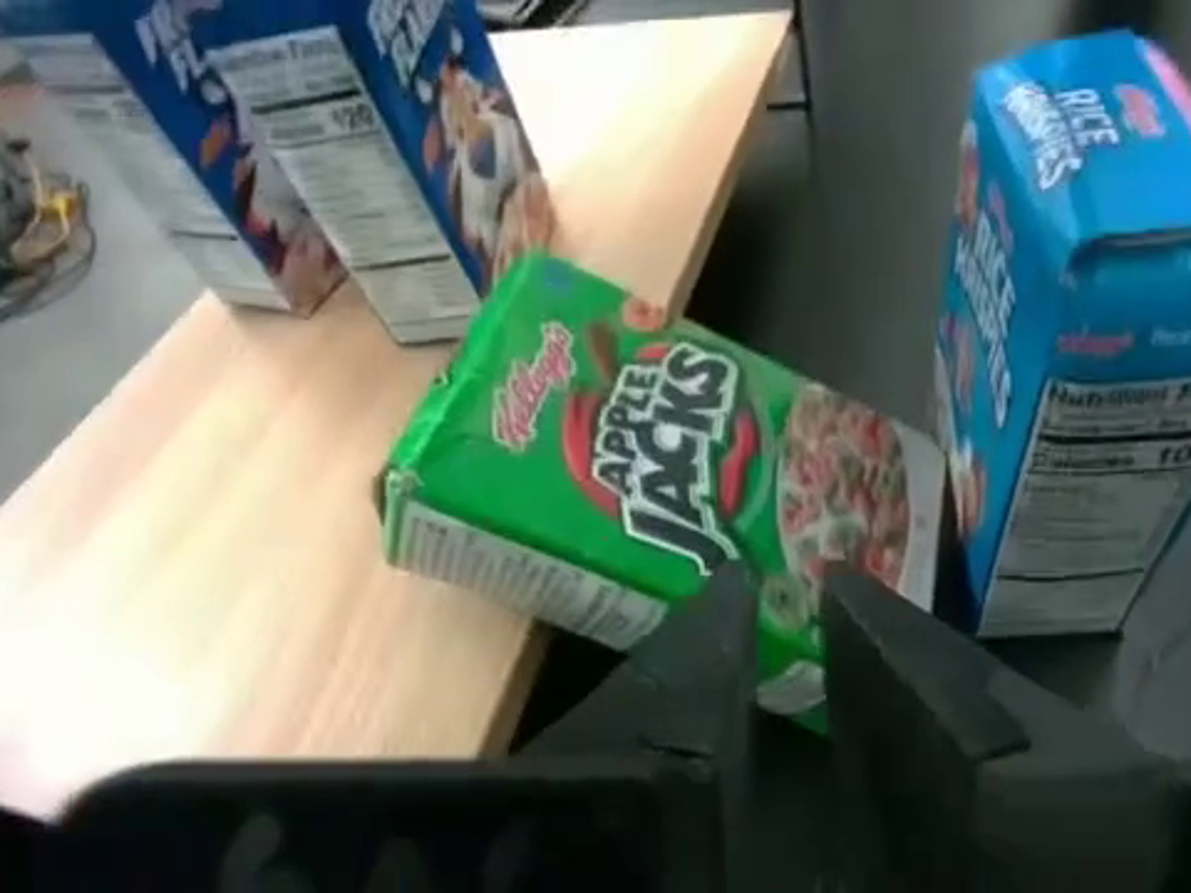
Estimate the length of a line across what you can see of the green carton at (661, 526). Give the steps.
Actual size ≈ 7.6 cm
Endpoints: (605, 643), (747, 348)
Apparent size = √((747 - 605)² + (643 - 348)²) = 327 px
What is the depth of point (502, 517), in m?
0.150
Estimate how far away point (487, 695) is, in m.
0.186
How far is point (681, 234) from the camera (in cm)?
28.7
